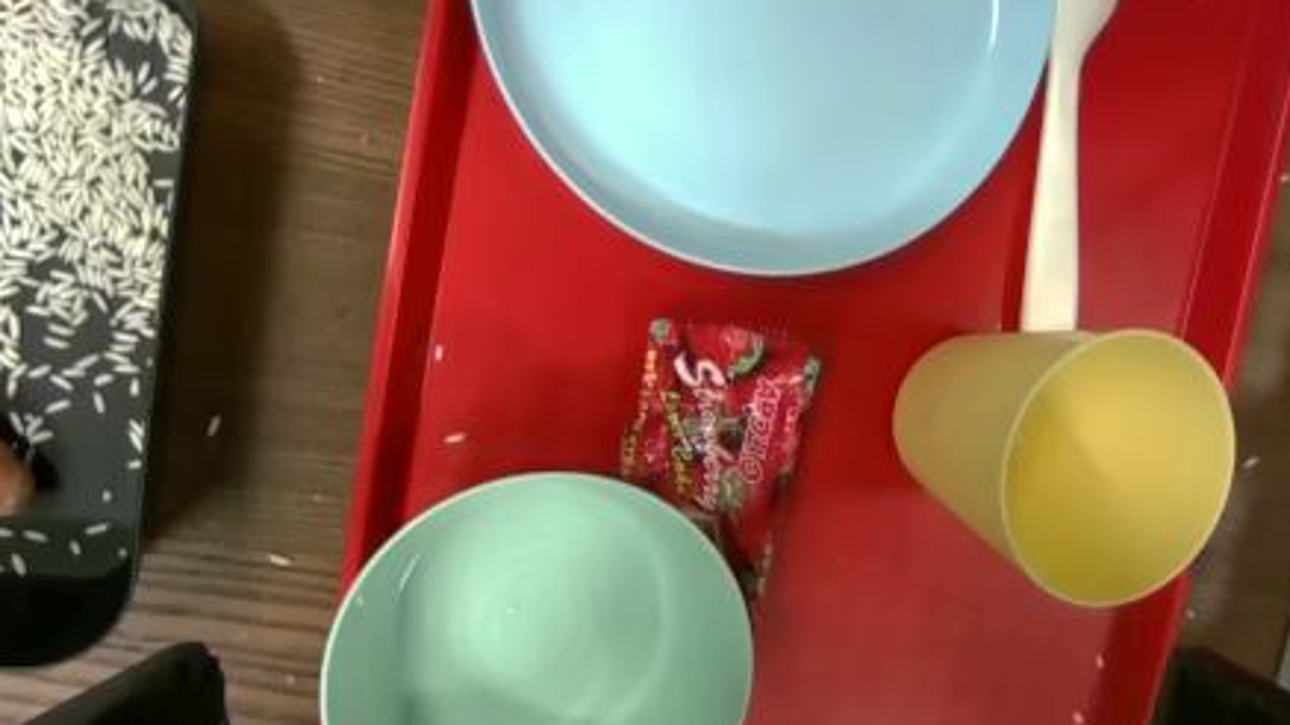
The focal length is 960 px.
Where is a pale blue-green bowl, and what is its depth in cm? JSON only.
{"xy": [540, 646], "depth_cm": 30.8}
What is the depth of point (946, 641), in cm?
35.0
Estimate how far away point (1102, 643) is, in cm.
36.9
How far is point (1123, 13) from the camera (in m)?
0.336
